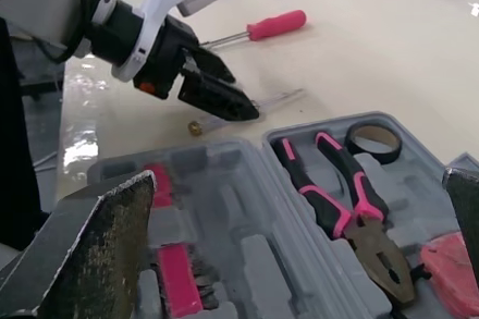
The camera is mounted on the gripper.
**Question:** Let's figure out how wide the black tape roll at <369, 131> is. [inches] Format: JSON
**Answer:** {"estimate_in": 1.6}

